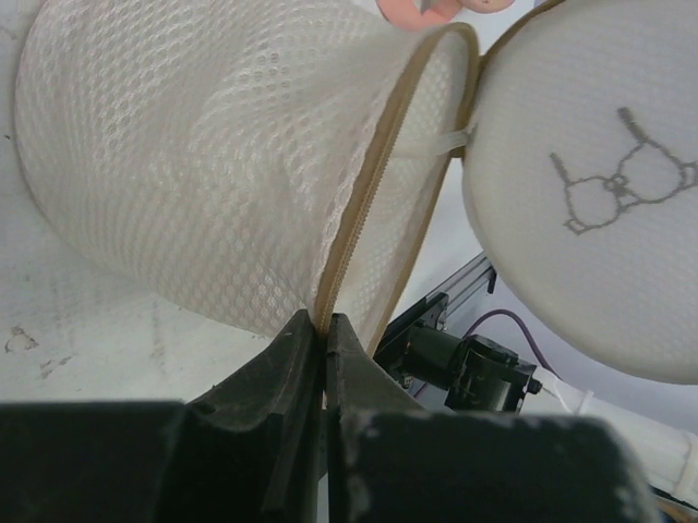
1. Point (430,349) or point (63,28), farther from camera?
Point (430,349)
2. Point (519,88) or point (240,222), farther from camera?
Point (519,88)
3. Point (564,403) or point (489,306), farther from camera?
Point (489,306)
